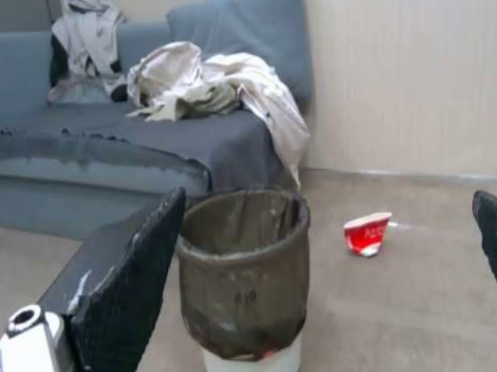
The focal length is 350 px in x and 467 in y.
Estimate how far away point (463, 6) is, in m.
1.315
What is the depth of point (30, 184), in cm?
124.3
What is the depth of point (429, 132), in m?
1.464
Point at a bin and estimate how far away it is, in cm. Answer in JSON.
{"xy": [246, 289], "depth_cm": 55.1}
